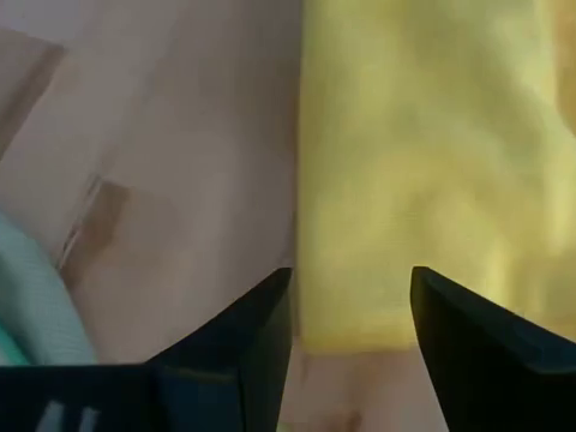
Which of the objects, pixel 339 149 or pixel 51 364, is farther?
pixel 339 149

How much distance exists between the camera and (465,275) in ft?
0.47

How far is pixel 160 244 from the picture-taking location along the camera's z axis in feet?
0.54

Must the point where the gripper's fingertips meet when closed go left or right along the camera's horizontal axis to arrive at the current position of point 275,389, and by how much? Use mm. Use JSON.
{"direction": "left", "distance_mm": 22}

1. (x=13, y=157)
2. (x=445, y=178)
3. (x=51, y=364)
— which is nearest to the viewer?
(x=51, y=364)

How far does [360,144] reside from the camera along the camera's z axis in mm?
162

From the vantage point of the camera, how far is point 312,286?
0.496 feet

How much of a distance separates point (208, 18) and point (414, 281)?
0.553 ft

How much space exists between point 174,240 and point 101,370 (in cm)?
13.2

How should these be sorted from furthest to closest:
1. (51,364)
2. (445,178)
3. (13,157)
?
(13,157)
(445,178)
(51,364)

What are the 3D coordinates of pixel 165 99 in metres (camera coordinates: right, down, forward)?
(-0.056, -0.054, 0.184)

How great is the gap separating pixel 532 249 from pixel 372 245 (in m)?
0.06

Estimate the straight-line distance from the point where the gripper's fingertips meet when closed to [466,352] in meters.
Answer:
0.04

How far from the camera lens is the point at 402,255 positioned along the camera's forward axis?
0.15 meters

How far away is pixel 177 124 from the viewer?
181mm

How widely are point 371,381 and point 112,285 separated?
109mm

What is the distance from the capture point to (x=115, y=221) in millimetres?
167

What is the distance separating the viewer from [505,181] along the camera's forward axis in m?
0.15

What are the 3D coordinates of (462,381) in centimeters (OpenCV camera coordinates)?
(3.5, 3.3, 7.4)

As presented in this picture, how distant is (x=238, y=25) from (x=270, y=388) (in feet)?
0.58

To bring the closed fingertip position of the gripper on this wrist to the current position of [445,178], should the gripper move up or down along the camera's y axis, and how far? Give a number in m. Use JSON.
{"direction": "up", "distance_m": 0.034}

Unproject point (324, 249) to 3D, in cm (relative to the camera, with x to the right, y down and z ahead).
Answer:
(1.5, 1.3, 15.5)

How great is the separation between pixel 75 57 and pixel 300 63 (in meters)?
0.11

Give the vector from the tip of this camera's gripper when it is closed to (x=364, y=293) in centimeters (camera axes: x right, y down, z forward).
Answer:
(1.0, 1.1, 4.0)

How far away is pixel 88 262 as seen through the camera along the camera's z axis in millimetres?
162

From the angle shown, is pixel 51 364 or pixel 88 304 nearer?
pixel 51 364

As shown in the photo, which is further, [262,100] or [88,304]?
[262,100]
